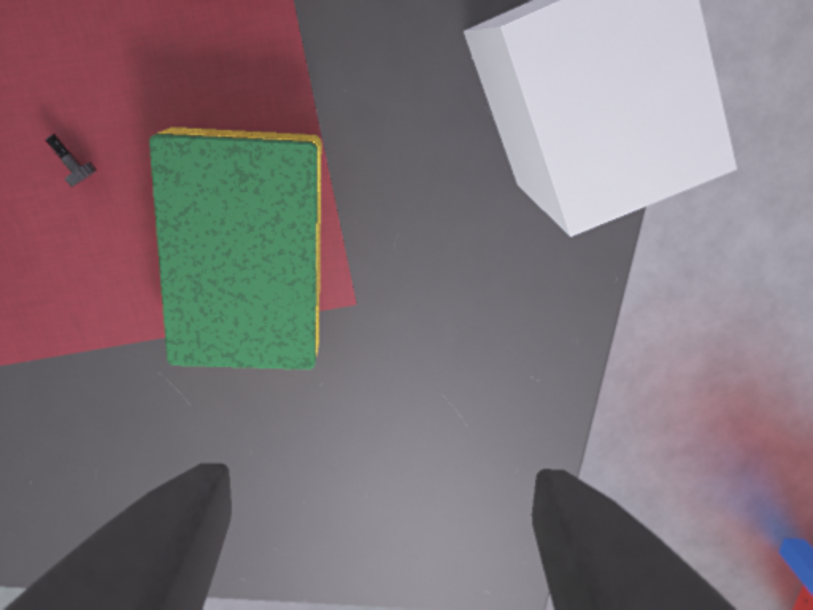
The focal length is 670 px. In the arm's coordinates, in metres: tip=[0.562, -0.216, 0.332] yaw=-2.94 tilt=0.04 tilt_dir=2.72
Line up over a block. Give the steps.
Block: pixel (604, 104)
Where the gripper would land: (376, 175)
Offset right in the picture ≈ 0.077 m
Offset up in the picture ≈ 0.043 m
Picture right, in the arm's axes = (cos(yaw), sin(yaw)) = (cos(-2.94), sin(-2.94)) = (-0.980, -0.200)
Picture up, in the arm's axes = (-sin(yaw), cos(yaw)) = (0.200, -0.980)
Move = offset right * picture right + offset up * picture up = 0.077 * (-0.980, -0.200) + 0.043 * (0.200, -0.980) = (-0.067, -0.058) m
New position = tip + move = (0.562, -0.216) + (-0.067, -0.058) = (0.495, -0.274) m
Length of the move = sqrt((-0.067)^2 + (-0.058)^2) = 0.089 m
Already lined up (within 0.02 m)? 0.089 >= 0.02, so no
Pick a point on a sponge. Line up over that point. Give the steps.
Sponge: pixel (238, 247)
Where the gripper would land: (376, 175)
Offset right in the picture ≈ -0.063 m
Offset up in the picture ≈ -0.029 m
Picture right, in the arm's axes = (cos(yaw), sin(yaw)) = (cos(-2.94), sin(-2.94)) = (-0.980, -0.200)
Picture up, in the arm's axes = (-sin(yaw), cos(yaw)) = (0.200, -0.980)
Move = offset right * picture right + offset up * picture up = -0.063 * (-0.980, -0.200) + (-0.029) * (0.200, -0.980) = (0.056, 0.041) m
New position = tip + move = (0.562, -0.216) + (0.056, 0.041) = (0.618, -0.175) m
Length of the move = sqrt(0.056^2 + 0.041^2) = 0.069 m
Already lined up (within 0.02 m)? 0.069 >= 0.02, so no
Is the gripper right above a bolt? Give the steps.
Bolt: pixel (70, 162)
Where the gripper would land: (376, 175)
Offset right in the picture ≈ -0.142 m
Offset up in the picture ≈ 0.005 m
Picture right, in the arm's axes = (cos(yaw), sin(yaw)) = (cos(-2.94), sin(-2.94)) = (-0.980, -0.200)
Picture up, in the arm's axes = (-sin(yaw), cos(yaw)) = (0.200, -0.980)
Move = offset right * picture right + offset up * picture up = -0.142 * (-0.980, -0.200) + 0.005 * (0.200, -0.980) = (0.140, 0.024) m
New position = tip + move = (0.562, -0.216) + (0.140, 0.024) = (0.702, -0.192) m
Length of the move = sqrt(0.140^2 + 0.024^2) = 0.142 m
Lined up (within 0.02 m)? 0.142 >= 0.02, so no
